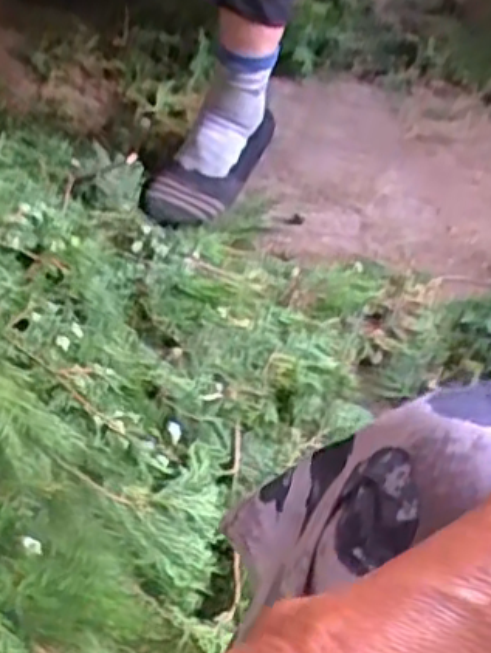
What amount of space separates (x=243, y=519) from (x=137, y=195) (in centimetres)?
58.9

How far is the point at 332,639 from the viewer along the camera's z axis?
213mm

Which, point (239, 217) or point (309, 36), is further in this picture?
point (309, 36)

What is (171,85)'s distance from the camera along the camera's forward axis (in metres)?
1.175

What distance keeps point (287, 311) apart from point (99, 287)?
201 millimetres

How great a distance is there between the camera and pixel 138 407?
2.423 ft

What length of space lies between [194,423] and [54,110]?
21.17 inches

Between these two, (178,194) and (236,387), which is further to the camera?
(178,194)

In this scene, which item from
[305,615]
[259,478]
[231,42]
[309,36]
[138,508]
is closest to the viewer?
[305,615]

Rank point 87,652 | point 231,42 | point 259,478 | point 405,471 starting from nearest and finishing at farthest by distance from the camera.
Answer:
point 405,471
point 87,652
point 259,478
point 231,42

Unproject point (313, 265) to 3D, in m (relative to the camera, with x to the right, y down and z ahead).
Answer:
(0.071, -0.063, 0.968)

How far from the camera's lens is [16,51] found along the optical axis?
1189 mm

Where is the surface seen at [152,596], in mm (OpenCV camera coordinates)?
(-70, 203, 666)

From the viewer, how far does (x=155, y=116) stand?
110.2cm

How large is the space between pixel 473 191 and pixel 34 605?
27.35 inches

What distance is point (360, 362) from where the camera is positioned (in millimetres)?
888

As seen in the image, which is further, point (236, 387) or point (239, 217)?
point (239, 217)

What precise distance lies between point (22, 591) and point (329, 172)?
2.078 feet

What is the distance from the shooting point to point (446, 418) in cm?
31.1

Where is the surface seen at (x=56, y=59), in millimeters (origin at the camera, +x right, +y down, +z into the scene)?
(-243, -341, 1186)

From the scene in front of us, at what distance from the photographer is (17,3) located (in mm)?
1276

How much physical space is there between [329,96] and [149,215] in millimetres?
344

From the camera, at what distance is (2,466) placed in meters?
0.651
